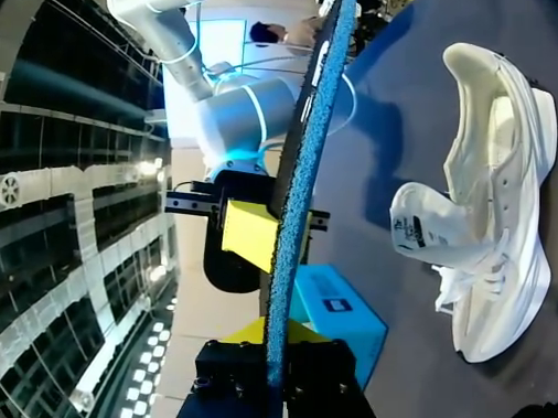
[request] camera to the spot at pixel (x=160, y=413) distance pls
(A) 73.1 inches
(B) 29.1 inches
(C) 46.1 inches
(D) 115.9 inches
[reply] C
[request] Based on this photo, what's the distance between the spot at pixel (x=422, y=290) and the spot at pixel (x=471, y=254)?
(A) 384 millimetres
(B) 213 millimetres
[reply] B
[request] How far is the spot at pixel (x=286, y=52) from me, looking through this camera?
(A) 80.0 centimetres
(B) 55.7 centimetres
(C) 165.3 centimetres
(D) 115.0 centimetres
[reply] C
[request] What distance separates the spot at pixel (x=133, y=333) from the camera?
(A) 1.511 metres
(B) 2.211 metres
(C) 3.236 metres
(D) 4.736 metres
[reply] D
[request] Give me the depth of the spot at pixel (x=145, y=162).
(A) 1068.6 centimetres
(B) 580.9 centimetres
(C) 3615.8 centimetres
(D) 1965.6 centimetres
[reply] B
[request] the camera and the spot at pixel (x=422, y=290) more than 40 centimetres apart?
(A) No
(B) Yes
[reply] A
